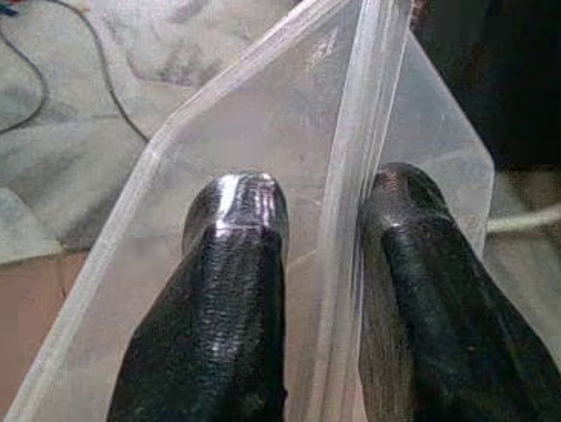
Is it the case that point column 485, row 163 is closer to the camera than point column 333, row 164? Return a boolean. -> false
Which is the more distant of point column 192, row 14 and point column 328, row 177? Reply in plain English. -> Point column 192, row 14 sits farther back.
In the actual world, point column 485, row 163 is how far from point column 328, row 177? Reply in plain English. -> That's roughly 0.065 m.
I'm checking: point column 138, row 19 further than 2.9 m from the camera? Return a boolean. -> false
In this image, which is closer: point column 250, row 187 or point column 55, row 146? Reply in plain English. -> Point column 250, row 187 is nearer.
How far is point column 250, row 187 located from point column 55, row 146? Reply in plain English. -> About 1.056 m.
